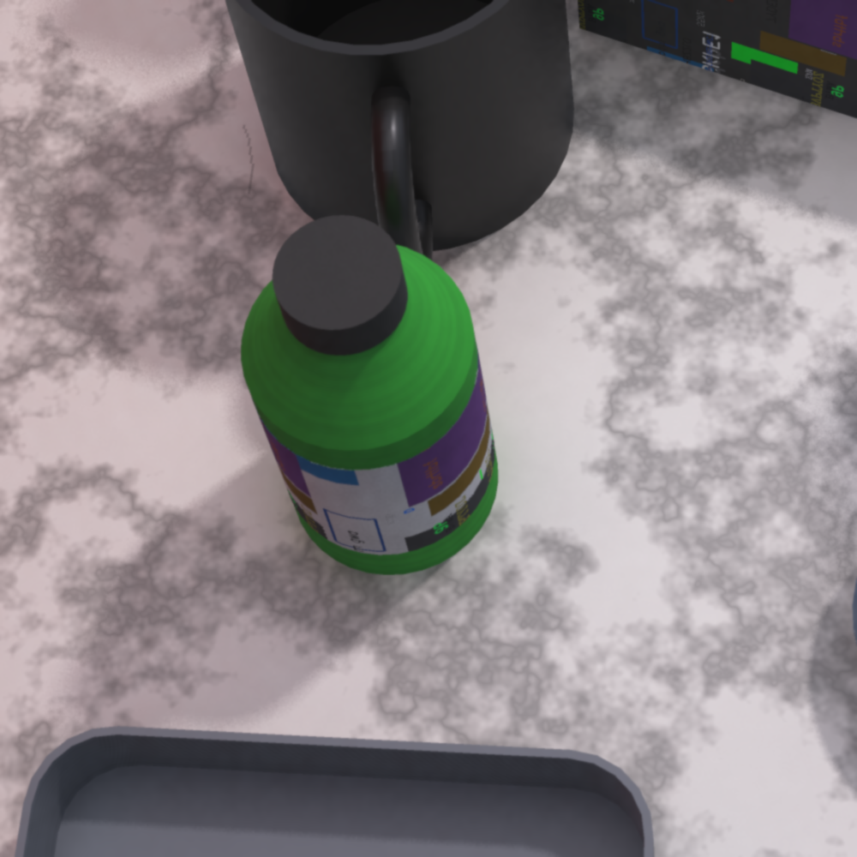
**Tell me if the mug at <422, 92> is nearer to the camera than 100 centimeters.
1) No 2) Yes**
2

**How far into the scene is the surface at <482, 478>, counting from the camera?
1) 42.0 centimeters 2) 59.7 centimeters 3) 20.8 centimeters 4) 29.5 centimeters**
2

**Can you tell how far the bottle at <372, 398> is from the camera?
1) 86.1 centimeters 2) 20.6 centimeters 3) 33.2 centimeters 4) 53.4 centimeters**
4

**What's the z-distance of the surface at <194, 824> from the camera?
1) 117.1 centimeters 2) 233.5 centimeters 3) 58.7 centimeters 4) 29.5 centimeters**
3

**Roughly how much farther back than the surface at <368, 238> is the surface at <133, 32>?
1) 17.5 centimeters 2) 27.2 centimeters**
1

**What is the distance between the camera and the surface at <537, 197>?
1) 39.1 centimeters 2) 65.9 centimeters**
2

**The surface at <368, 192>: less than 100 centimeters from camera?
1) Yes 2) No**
1

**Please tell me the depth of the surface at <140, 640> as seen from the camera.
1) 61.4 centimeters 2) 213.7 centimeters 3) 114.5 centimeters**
1

